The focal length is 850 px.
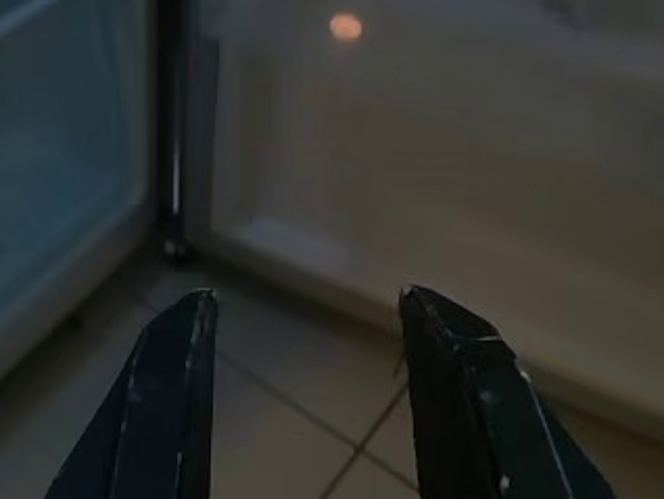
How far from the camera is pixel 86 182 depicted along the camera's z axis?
0.691 metres

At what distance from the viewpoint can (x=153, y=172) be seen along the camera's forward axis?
2.387 ft

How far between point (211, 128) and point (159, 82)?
55mm

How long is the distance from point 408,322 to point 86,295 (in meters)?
0.652

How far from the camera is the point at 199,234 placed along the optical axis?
74.4 cm

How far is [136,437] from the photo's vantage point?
7.6cm

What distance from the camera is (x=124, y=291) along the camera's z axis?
2.515ft

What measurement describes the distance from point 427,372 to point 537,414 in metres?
0.020

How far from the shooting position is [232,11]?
1.624 feet

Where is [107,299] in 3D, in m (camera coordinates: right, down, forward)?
(-0.203, 0.045, 0.757)

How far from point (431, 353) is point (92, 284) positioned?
2.183ft

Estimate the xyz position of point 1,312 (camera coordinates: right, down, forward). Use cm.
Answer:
(-25.3, 4.8, 63.5)

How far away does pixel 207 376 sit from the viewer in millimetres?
91

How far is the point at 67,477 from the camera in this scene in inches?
2.93

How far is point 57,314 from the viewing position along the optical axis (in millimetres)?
693

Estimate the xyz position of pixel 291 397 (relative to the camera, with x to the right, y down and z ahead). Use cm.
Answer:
(-3.5, 12.5, 72.2)

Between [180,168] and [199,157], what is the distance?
0.105ft
